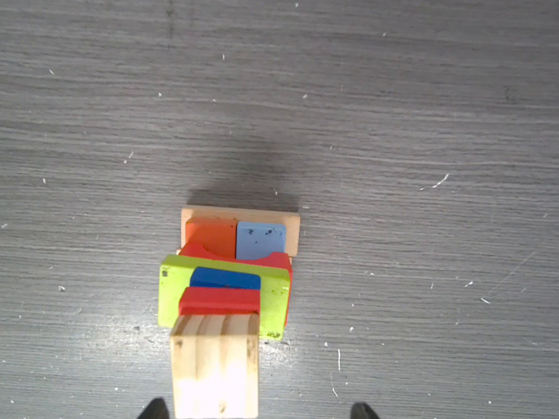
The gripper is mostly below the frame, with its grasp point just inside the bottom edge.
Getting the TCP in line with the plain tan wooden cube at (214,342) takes 0.016 meters to the left and 0.005 meters up.
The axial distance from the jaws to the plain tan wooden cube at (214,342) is 0.022 meters.
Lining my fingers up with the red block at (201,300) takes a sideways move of 0.022 meters to the left.
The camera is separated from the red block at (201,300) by 0.123 meters.
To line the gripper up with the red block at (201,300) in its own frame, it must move 0.010 meters up.
